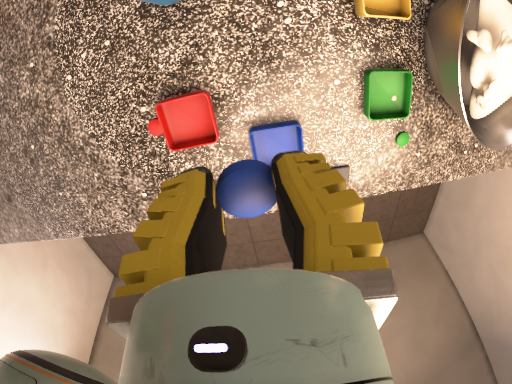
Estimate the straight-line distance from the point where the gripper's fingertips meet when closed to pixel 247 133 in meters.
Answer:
0.329

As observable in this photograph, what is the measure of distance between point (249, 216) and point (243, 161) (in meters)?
0.030

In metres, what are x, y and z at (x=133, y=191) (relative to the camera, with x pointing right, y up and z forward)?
(-0.262, 0.001, 0.491)

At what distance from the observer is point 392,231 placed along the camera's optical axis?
1976 mm

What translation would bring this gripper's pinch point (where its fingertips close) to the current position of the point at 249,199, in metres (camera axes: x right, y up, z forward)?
(0.001, 0.000, 0.005)

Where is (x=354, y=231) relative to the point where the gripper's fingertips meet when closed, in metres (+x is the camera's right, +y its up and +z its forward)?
(0.033, -0.008, -0.049)

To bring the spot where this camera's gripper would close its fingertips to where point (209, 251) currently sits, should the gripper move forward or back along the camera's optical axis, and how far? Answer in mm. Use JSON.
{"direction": "back", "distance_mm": 25}

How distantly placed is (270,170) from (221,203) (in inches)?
1.15

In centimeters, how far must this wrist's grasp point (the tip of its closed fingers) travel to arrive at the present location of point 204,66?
31.9

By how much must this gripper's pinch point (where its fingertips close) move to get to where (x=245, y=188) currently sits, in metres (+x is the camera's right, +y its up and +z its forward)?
(-0.001, 0.005, 0.000)

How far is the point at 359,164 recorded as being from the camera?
478 millimetres

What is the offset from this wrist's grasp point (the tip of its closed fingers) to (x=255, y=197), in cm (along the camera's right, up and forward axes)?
(0.4, 0.1, 0.4)

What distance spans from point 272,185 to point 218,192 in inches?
1.04

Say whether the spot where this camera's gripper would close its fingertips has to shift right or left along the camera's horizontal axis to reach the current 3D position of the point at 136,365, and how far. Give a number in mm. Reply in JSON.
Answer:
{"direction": "left", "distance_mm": 18}

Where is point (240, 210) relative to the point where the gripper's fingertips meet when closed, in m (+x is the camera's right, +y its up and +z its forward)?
(-0.004, -0.006, 0.008)

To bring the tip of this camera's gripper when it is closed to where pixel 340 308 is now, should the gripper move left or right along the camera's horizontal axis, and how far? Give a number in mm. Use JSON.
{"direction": "right", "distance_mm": 20}

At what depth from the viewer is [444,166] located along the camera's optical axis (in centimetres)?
48.8

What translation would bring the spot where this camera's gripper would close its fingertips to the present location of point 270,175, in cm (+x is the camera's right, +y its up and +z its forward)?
(1.1, 1.1, 0.0)

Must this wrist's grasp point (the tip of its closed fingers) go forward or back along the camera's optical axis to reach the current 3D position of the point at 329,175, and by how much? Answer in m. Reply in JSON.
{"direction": "back", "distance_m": 0.025}

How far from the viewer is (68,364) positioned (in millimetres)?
269
